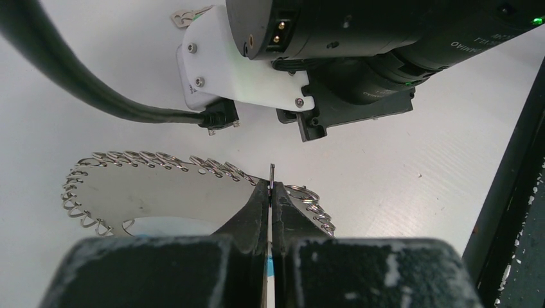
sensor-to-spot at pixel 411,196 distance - 27cm.
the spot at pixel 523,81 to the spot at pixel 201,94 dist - 41cm.
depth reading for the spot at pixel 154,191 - 17cm.
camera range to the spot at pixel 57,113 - 26cm.
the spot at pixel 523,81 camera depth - 34cm.
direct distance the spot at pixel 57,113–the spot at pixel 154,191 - 17cm.
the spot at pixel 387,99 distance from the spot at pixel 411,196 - 13cm.
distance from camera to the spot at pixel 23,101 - 25cm.
